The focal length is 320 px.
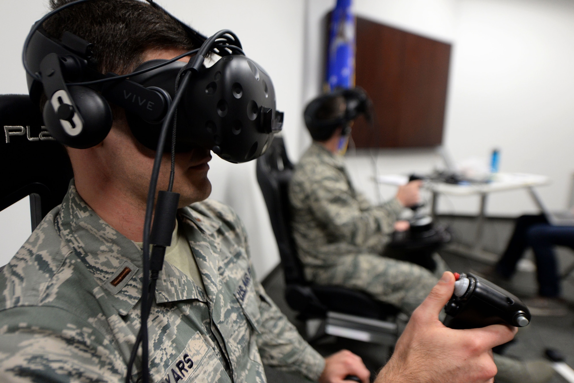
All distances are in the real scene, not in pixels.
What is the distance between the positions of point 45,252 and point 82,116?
191 millimetres

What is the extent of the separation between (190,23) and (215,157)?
0.49 m

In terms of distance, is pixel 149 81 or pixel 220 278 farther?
pixel 220 278

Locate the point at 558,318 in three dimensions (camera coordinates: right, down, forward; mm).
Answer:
(1488, 695, 1747)

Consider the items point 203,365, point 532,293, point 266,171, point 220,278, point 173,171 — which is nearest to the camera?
point 173,171

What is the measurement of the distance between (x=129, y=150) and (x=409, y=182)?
1474 millimetres

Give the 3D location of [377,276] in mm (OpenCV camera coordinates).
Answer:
(337, 315, 1183)

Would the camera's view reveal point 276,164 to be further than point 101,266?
Yes

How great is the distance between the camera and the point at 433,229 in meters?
1.46

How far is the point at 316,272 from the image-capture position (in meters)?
1.28

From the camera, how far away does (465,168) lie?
2227 mm

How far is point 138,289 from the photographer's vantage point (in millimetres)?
465

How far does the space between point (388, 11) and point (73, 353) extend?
3296mm

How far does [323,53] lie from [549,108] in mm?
2687

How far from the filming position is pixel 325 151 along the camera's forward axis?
55.1 inches

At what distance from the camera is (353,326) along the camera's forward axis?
1.14 meters

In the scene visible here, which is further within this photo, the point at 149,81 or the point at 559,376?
the point at 559,376

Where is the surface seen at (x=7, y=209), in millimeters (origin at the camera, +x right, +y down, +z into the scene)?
(-508, 33, 579)

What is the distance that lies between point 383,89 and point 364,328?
2.36 m

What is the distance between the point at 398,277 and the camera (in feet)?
3.85

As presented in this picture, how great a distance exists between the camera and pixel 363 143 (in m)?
2.87

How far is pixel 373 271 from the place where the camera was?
120 cm

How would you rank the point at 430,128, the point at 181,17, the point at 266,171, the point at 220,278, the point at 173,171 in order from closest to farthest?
the point at 173,171 < the point at 220,278 < the point at 181,17 < the point at 266,171 < the point at 430,128
